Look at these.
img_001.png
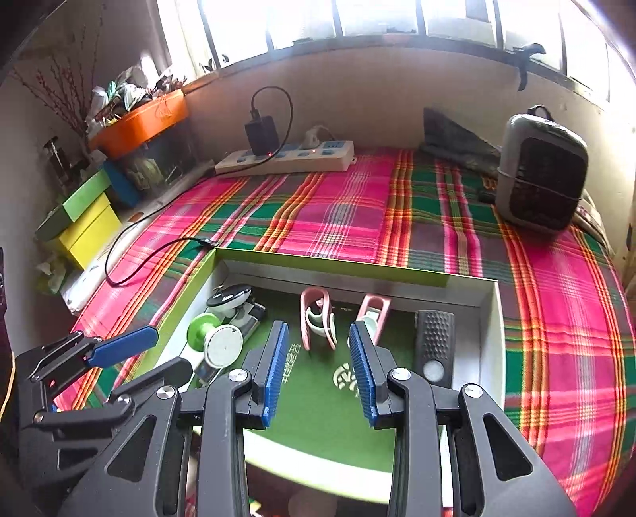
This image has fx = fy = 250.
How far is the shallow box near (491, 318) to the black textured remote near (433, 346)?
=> 5.1 cm
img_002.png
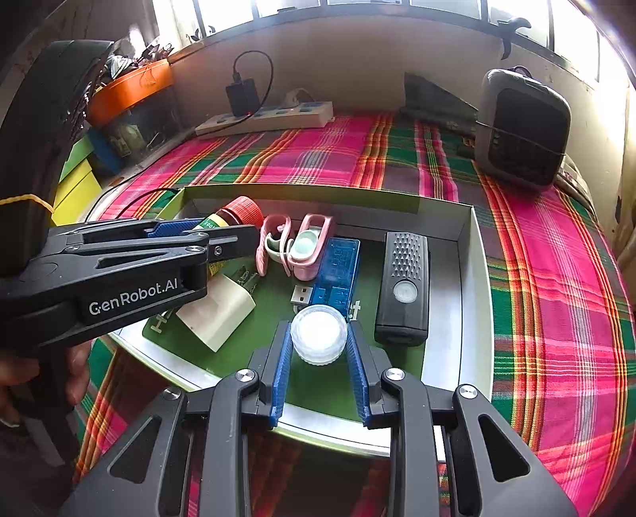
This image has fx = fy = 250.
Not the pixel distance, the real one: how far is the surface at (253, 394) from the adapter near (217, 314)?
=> 6.6 cm
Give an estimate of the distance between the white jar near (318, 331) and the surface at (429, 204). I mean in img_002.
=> 10.7 cm
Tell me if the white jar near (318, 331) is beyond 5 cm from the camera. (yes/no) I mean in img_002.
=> yes
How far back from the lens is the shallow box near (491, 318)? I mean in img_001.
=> 13.6 cm
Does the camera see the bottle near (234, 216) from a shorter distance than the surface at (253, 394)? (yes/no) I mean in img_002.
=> no
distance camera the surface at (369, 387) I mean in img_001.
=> 7.5 cm
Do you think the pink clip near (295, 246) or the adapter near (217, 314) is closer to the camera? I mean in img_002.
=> the adapter
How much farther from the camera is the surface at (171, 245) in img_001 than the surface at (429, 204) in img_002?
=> 15.9 cm
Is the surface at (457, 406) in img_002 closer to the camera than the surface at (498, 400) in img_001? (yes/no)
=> yes
